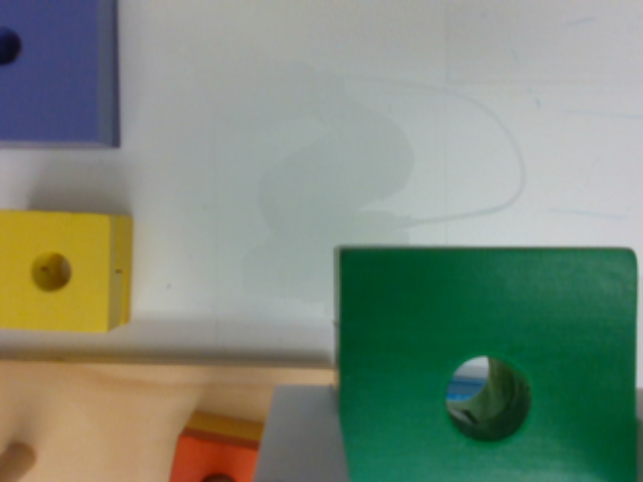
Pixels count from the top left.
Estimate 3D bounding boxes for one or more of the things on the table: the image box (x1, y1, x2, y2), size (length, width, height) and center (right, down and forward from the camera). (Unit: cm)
- yellow wooden block: [185, 412, 263, 444]; [3.1, 0.3, 4.2]; [-4.1, 7.9, 27.4] cm

